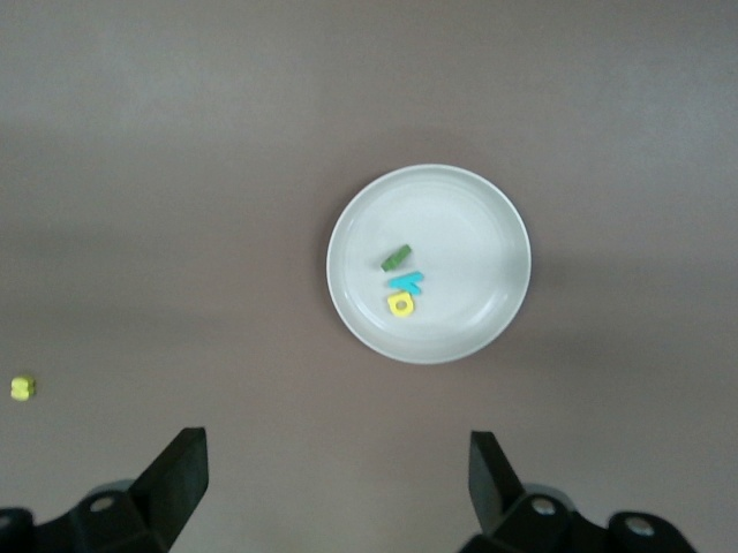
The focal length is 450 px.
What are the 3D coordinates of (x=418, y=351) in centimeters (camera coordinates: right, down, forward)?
(4.8, 7.7, 46.5)

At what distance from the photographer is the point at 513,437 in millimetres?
505

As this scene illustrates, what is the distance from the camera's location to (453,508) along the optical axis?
532 mm

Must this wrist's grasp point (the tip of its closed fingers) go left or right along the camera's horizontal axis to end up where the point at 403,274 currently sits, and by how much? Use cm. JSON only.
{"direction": "right", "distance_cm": 4.3}

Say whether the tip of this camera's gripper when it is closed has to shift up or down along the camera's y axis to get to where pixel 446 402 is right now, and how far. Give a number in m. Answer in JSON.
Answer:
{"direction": "down", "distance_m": 0.079}

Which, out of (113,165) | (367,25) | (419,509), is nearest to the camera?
(367,25)

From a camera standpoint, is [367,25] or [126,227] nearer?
[367,25]

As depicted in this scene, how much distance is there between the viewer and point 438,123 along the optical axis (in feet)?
1.381

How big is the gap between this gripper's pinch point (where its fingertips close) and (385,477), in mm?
401

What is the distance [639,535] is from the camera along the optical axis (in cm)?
9.2

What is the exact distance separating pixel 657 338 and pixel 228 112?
0.496m

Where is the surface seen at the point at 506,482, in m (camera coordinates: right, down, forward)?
(0.035, 0.053, 0.115)

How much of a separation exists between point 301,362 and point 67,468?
321mm

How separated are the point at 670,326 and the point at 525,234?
201 mm

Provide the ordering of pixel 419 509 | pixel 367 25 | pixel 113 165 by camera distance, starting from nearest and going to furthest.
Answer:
pixel 367 25 → pixel 113 165 → pixel 419 509

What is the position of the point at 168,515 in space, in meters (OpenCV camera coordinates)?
(-0.055, 0.065, 0.121)

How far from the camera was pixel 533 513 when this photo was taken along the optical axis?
0.101m

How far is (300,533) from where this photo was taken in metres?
0.547

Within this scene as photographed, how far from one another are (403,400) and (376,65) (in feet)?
1.132

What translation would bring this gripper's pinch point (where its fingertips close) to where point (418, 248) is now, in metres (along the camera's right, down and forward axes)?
(0.057, -0.090, 0.285)

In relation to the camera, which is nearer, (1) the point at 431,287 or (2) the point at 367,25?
(2) the point at 367,25

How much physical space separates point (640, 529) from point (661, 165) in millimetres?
432

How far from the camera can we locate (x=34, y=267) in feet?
1.525

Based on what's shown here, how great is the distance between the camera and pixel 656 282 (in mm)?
456

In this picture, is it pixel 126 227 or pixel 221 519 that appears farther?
pixel 221 519

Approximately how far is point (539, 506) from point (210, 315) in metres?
0.428

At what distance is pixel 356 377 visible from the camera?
1.610ft
